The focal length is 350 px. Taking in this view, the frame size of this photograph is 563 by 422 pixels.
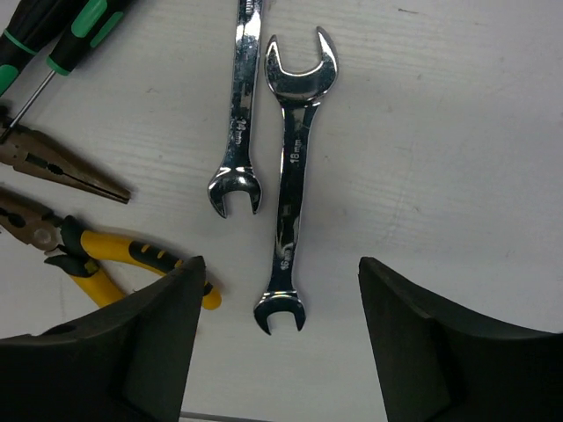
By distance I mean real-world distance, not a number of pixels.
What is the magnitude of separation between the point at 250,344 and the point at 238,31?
0.599ft

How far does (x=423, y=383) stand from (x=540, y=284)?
17.7 centimetres

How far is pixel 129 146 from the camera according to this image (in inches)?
7.07

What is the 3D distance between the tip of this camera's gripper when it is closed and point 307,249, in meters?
0.06

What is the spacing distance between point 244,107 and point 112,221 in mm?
99

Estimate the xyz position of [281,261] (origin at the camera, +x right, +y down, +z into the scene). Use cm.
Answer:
(-0.2, 2.8, 20.0)

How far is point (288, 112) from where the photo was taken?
6.78 inches

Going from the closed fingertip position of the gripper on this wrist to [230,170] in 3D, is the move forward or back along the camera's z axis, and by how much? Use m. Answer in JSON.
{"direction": "forward", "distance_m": 0.034}

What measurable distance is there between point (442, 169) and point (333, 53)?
0.08 meters

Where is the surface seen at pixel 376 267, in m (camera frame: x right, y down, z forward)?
(0.034, 0.020, 0.129)

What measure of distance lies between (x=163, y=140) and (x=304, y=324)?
0.456 ft

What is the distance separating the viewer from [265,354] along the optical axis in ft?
0.75

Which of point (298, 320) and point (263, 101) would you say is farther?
point (298, 320)

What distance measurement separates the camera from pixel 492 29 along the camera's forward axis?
16.1 centimetres

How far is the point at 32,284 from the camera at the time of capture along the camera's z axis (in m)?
0.21

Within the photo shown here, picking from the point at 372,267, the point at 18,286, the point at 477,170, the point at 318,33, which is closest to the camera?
the point at 372,267

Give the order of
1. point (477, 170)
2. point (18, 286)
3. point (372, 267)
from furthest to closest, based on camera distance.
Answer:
1. point (18, 286)
2. point (477, 170)
3. point (372, 267)

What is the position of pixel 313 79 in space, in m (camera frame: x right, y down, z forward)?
(0.013, -0.065, 0.167)

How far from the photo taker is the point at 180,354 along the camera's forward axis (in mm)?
116

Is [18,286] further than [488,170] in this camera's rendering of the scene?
Yes

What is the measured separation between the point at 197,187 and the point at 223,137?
0.03 meters

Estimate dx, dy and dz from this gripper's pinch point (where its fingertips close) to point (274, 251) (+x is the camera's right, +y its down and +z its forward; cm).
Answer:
(-0.5, -0.1, 5.2)

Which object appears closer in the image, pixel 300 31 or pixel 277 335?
pixel 300 31

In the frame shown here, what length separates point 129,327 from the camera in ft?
0.26

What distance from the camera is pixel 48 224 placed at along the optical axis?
0.606 feet

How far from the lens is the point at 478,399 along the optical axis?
0.201 ft

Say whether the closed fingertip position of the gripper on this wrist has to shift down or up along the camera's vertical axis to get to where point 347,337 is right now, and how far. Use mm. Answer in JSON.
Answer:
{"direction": "down", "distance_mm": 57}
